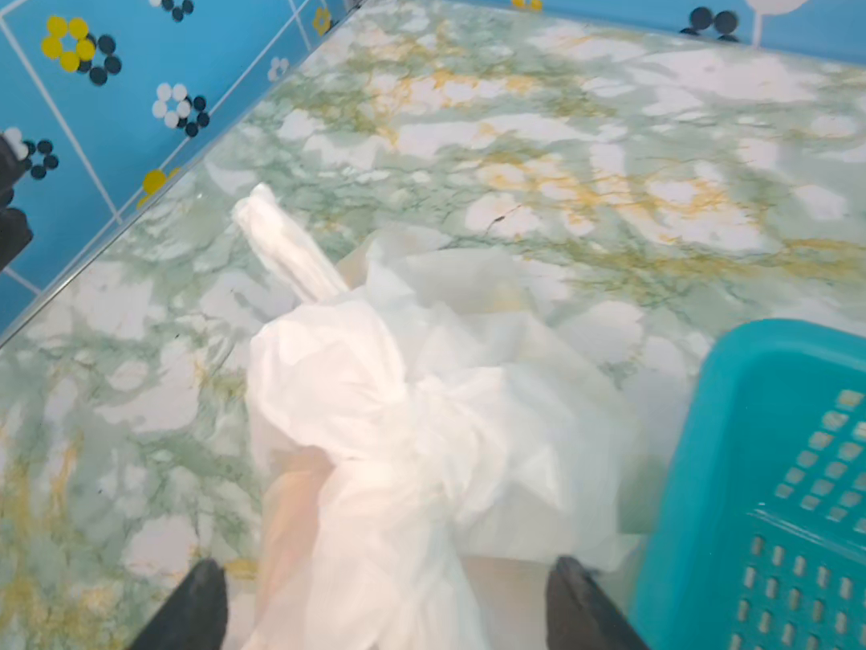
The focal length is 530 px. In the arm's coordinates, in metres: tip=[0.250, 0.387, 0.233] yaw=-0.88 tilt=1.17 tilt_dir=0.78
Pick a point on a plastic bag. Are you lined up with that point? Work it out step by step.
Plastic bag: at (449, 445)
Where the gripper would land if lowered straight down: (434, 645)
Error right in the picture ≈ 0.011 m
Error up in the picture ≈ 0.051 m
Picture right, in the arm's axes = (cos(yaw), sin(yaw)) = (cos(-0.88), sin(-0.88)) = (0.637, -0.771)
Picture up, in the arm's axes = (-sin(yaw), cos(yaw)) = (0.771, 0.637)
Move = error right · picture right + error up · picture up = 0.011 · (0.637, -0.771) + 0.051 · (0.771, 0.637) = (0.046, 0.024) m
Target = tip + move = (0.250, 0.387) + (0.046, 0.024) = (0.296, 0.411) m
Distance to move = √(0.046² + 0.024²) = 0.052 m
Lined up (within 0.02 m)? 0.052 ≥ 0.02, so no
